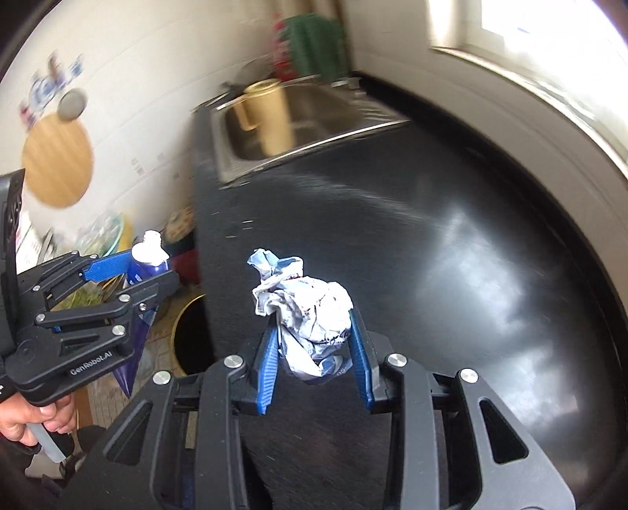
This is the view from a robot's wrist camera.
- point (x=382, y=216) z distance from camera: 305 mm
- point (x=218, y=275) distance from viewpoint: 298 mm
- camera range to point (x=297, y=290): 109 mm
- camera depth of point (x=264, y=62): 718 mm
